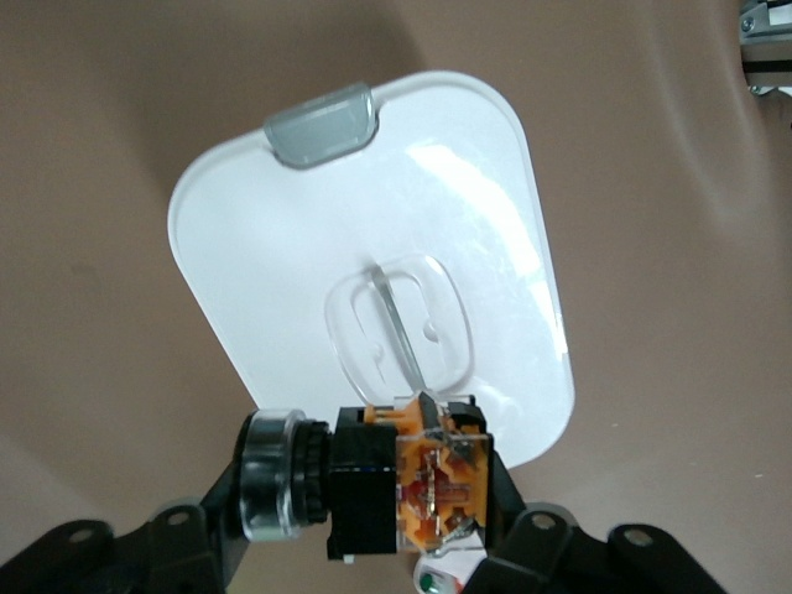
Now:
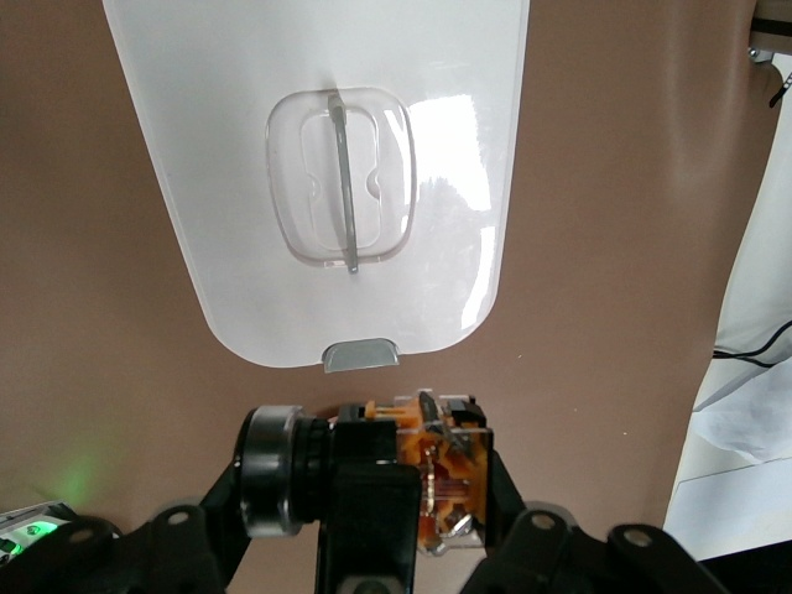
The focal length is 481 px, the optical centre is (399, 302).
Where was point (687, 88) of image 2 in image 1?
[699, 136]
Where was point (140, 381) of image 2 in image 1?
hidden
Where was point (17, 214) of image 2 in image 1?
[126, 418]
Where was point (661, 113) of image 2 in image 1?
[681, 164]
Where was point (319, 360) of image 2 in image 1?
hidden
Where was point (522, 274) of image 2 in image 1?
[592, 346]
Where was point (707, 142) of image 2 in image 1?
[738, 175]
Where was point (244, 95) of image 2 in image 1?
[299, 294]
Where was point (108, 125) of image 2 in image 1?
[186, 325]
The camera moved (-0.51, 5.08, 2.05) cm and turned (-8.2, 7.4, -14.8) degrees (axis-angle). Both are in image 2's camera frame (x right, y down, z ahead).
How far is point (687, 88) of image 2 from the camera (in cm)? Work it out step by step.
In image 1: (699, 136)
Lens distortion: small
With the camera's turn undone = (699, 136) rotated by (8.2, -7.4, 14.8) degrees = (670, 146)
Parallax in y = 146 - 88 = 58 px
Pixels from centre = 146 - 302 = -156 px
Depth = (focal length × move down - pixels from centre × move ahead) / parallax = (481 × 5.08 - (-156) × 2.05) / 58 = (2443.48 - (-319.8)) / 58 = 2763.28 / 58 = 47.6 cm
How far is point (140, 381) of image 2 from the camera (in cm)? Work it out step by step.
In image 1: hidden, so can't triangulate
Depth by eye ≈ 58.6 cm
